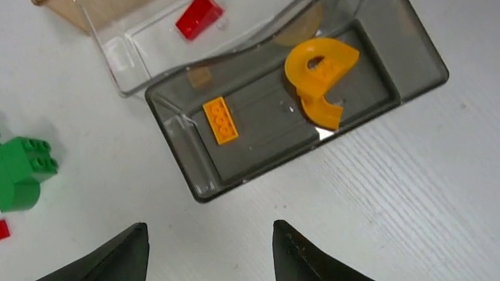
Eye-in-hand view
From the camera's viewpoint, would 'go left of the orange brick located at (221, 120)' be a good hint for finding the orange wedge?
no
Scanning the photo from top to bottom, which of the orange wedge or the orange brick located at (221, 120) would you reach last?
the orange brick
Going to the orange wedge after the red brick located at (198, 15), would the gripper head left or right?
right
